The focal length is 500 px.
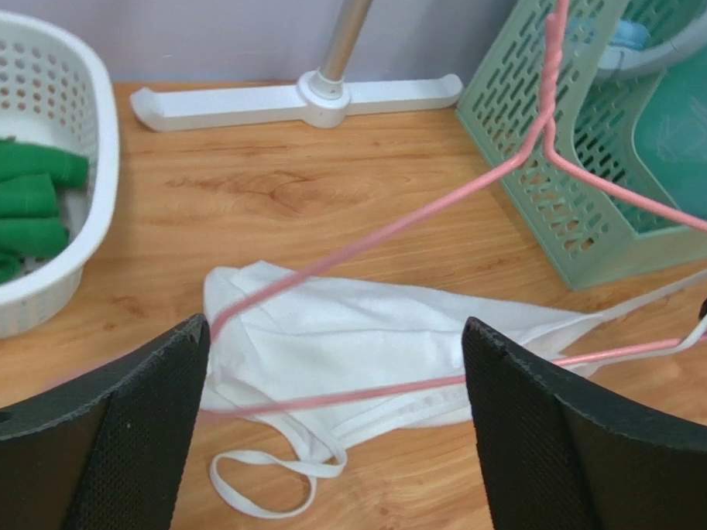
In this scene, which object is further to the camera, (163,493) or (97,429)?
(163,493)

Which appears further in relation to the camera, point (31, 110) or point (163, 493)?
point (31, 110)

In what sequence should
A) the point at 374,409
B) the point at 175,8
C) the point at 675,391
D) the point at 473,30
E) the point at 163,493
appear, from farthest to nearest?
the point at 473,30 > the point at 675,391 > the point at 175,8 > the point at 374,409 > the point at 163,493

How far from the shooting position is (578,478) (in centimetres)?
8.2

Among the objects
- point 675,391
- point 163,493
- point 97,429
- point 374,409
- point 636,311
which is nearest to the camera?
point 97,429

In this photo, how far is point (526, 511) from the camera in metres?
0.10

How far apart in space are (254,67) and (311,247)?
223mm

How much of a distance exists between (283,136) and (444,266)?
0.660ft

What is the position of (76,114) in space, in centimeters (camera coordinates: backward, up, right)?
(-37.5, 11.5, -21.2)

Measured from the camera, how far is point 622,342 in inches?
19.09

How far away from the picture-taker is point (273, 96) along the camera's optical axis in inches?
19.26

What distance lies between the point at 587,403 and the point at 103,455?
0.278ft

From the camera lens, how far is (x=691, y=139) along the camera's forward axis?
502 mm

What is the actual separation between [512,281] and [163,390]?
1.367 feet

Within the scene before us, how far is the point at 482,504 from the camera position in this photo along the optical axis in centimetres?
35.1

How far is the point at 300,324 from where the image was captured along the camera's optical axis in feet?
1.15

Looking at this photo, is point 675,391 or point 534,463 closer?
point 534,463

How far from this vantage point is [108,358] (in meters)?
0.32

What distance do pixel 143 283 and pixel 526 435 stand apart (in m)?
0.32

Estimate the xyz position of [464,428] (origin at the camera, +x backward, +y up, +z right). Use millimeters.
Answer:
(-380, -123, 83)

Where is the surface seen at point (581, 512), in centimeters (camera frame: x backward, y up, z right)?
(-8.1, -4.0, 3.7)

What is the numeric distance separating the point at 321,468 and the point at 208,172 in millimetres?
264

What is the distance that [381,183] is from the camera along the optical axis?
0.50 meters
